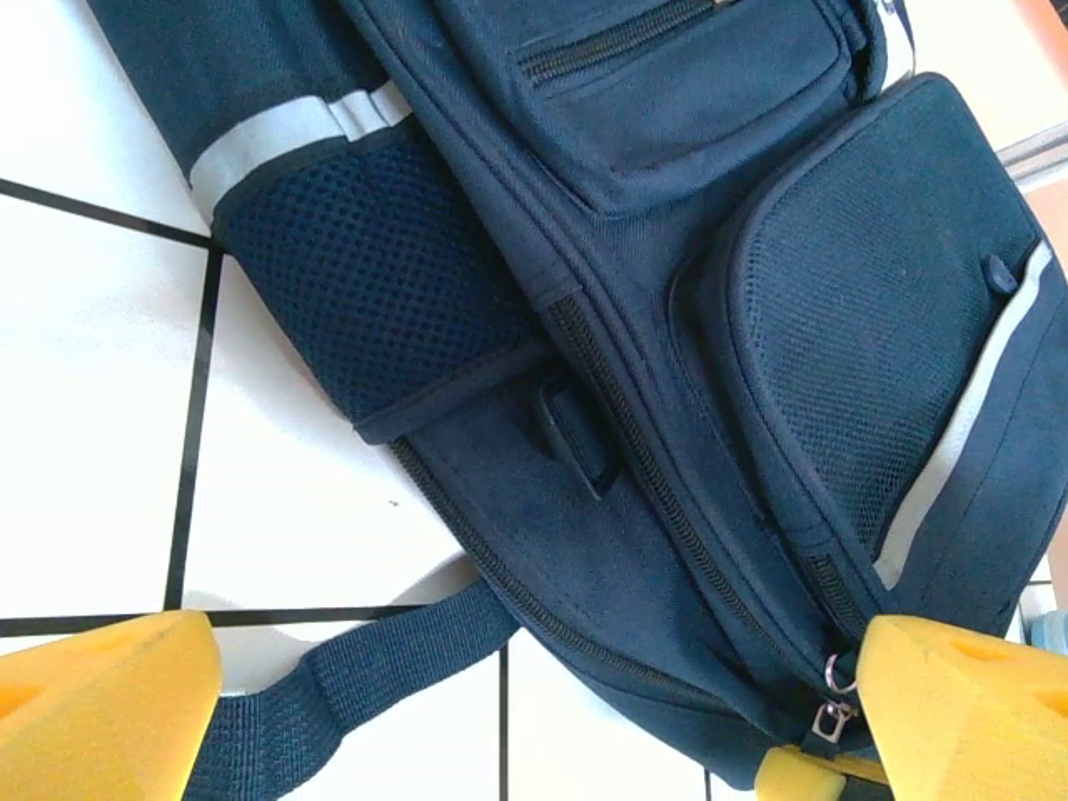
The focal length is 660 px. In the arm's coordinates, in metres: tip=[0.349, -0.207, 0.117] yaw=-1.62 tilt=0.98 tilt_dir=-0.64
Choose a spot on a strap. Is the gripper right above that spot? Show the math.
Strap: pixel (269, 741)
Going straight down, the gripper lands at: (275, 627)
Gap right in the picture ≈ -0.001 m
Gap up in the picture ≈ -0.026 m
Picture right, in the arm's axes = (cos(yaw), sin(yaw)) = (cos(-1.62), sin(-1.62)) = (-0.049, -0.999)
Picture up, in the arm's axes = (-sin(yaw), cos(yaw)) = (0.999, -0.049)
Move = gap right * picture right + gap up * picture up = -0.001 * (-0.049, -0.999) + (-0.026) * (0.999, -0.049) = (-0.026, 0.002) m
New position = tip + move = (0.349, -0.207) + (-0.026, 0.002) = (0.323, -0.205) m
Distance to move = sqrt((-0.026)^2 + 0.002^2) = 0.026 m
Lined up (within 0.02 m)? 0.026 >= 0.02, so no
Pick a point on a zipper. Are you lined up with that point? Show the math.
Zipper: pixel (546, 65)
Going straight down, the gripper lands at: (275, 627)
Gap right in the picture ≈ 0.025 m
Gap up in the picture ≈ 0.140 m
Picture right, in the arm's axes = (cos(yaw), sin(yaw)) = (cos(-1.62), sin(-1.62)) = (-0.049, -0.999)
Picture up, in the arm's axes = (-sin(yaw), cos(yaw)) = (0.999, -0.049)
Move = gap right * picture right + gap up * picture up = 0.025 * (-0.049, -0.999) + 0.140 * (0.999, -0.049) = (0.139, -0.032) m
New position = tip + move = (0.349, -0.207) + (0.139, -0.032) = (0.488, -0.239) m
Distance to move = sqrt(0.139^2 + (-0.032)^2) = 0.143 m
Lined up (within 0.02 m)? 0.143 >= 0.02, so no
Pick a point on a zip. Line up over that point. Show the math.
Zip: pixel (564, 312)
Going straight down, the gripper lands at: (275, 627)
Gap right in the picture ≈ 0.036 m
Gap up in the picture ≈ 0.075 m
Picture right, in the arm's axes = (cos(yaw), sin(yaw)) = (cos(-1.62), sin(-1.62)) = (-0.049, -0.999)
Picture up, in the arm's axes = (-sin(yaw), cos(yaw)) = (0.999, -0.049)
Move = gap right * picture right + gap up * picture up = 0.036 * (-0.049, -0.999) + 0.075 * (0.999, -0.049) = (0.073, -0.040) m
New position = tip + move = (0.349, -0.207) + (0.073, -0.040) = (0.422, -0.247) m
Distance to move = sqrt(0.073^2 + (-0.040)^2) = 0.083 m
Lined up before the move (within 0.02 m)? 0.083 >= 0.02, so no
